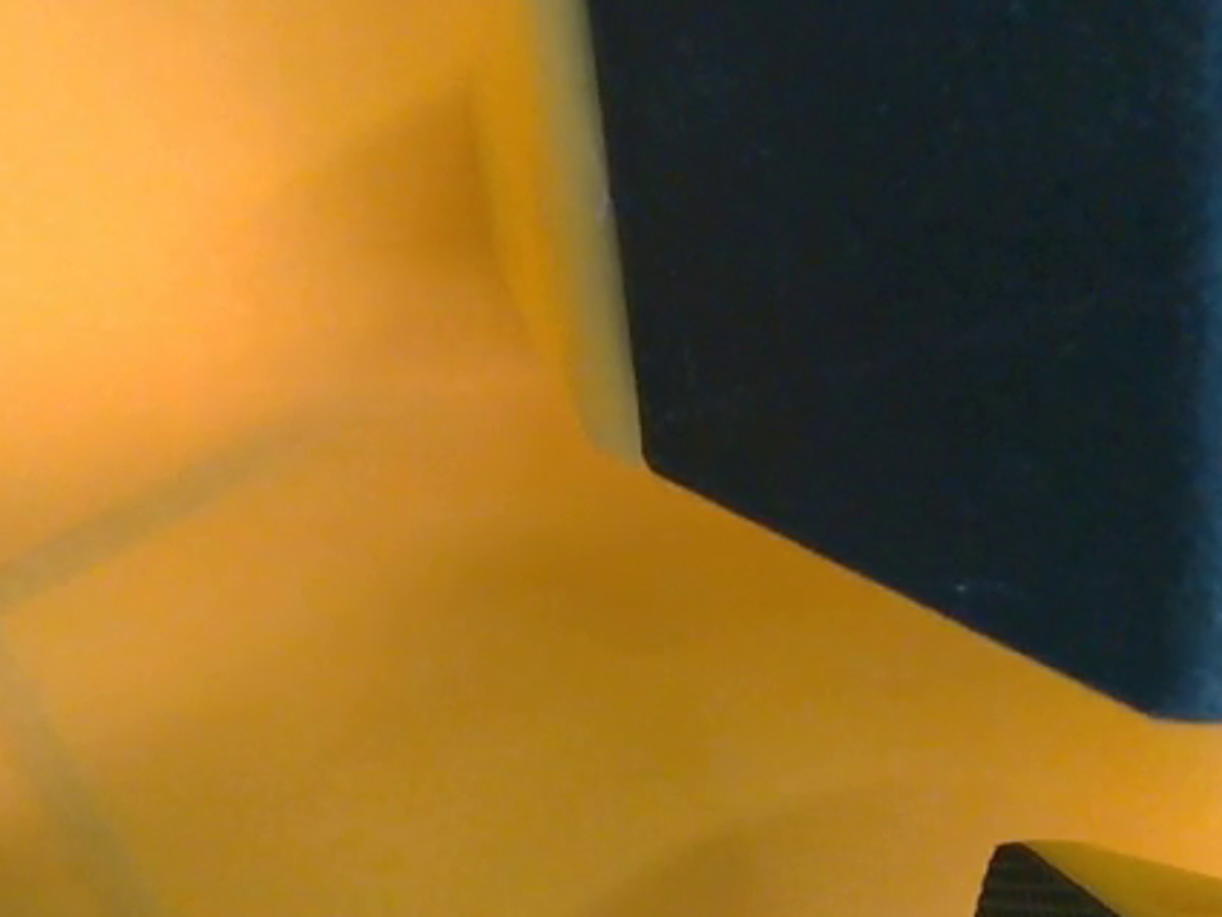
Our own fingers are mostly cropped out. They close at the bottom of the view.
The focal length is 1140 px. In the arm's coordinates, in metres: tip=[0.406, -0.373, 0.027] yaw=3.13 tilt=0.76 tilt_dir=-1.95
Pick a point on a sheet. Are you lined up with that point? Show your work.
Sheet: at (257, 357)
Spot straight below the gripper: (414, 874)
Error right in the picture ~ -0.018 m
Error up in the picture ~ 0.050 m
Picture right, in the arm's axes = (cos(yaw), sin(yaw)) = (cos(3.13), sin(3.13)) = (-1.000, 0.012)
Picture up, in the arm's axes = (-sin(yaw), cos(yaw)) = (-0.012, -1.000)
Move = error right * picture right + error up * picture up = -0.018 * (-1.000, 0.012) + 0.050 * (-0.012, -1.000) = (0.017, -0.050) m
Target = tip + move = (0.406, -0.373) + (0.017, -0.050) = (0.423, -0.423) m
Distance to move = sqrt(0.017**2 + (-0.050)**2) = 0.053 m
Lined up (within 0.02 m)? 0.053 >= 0.02, so no
